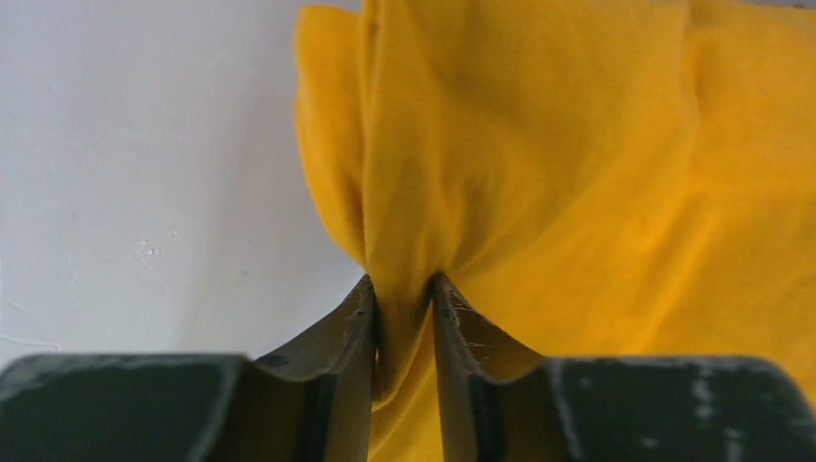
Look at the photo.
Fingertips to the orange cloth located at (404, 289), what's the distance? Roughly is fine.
~0.02 m
